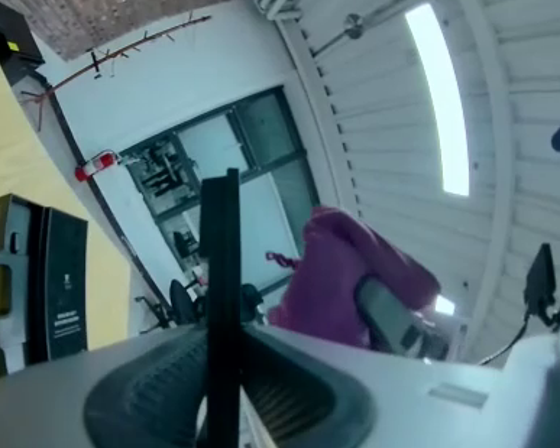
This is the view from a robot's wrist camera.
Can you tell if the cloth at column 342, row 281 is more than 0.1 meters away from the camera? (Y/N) Y
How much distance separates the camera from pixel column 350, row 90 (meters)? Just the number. 2.13
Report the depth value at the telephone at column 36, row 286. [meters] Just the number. 0.12
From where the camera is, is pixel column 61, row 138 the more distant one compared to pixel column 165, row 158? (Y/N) N
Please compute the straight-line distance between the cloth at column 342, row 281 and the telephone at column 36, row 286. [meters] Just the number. 0.28
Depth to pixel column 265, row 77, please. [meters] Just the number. 2.21
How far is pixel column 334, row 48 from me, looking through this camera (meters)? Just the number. 1.95
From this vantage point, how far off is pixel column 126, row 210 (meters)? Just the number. 1.98
